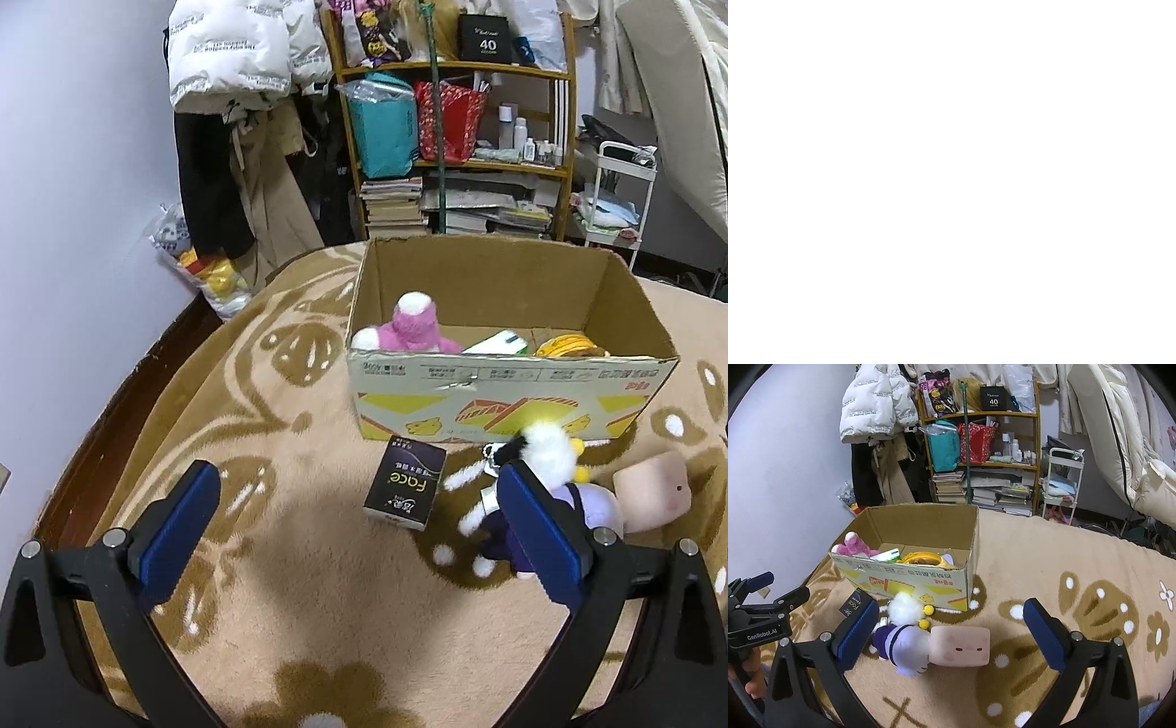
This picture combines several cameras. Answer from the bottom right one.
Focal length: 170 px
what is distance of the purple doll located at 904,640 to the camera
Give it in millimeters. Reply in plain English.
I'd say 197 mm.
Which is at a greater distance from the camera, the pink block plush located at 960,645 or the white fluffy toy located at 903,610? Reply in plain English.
It would be the white fluffy toy.
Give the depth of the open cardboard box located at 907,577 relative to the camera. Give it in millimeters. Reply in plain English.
That's 229 mm.
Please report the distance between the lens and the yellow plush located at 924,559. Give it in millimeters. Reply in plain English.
It's 252 mm away.
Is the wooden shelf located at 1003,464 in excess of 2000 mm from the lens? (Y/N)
N.
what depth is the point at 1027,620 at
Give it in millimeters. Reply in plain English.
93 mm, roughly.
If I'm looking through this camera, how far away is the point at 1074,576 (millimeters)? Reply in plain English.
About 284 mm.
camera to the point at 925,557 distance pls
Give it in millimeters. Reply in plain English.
Around 255 mm.
